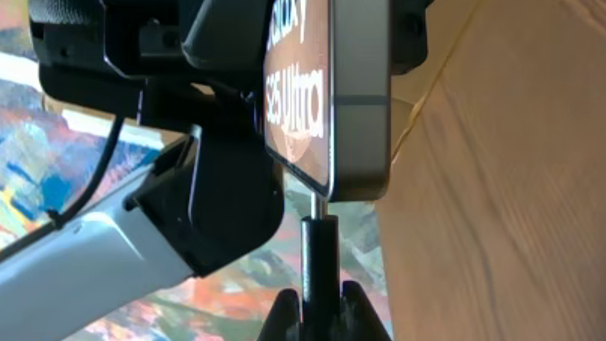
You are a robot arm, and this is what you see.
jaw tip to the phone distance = 5.8 centimeters
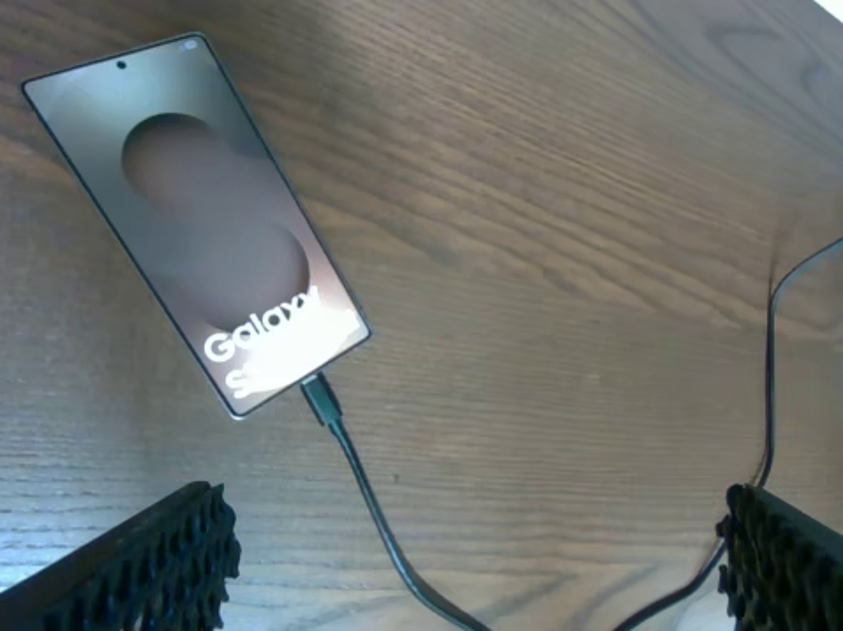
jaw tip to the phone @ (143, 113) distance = 24.4 centimeters
